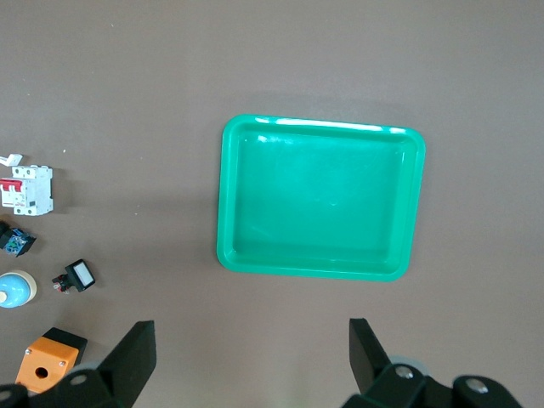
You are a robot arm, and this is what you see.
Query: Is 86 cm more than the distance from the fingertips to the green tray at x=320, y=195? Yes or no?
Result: yes
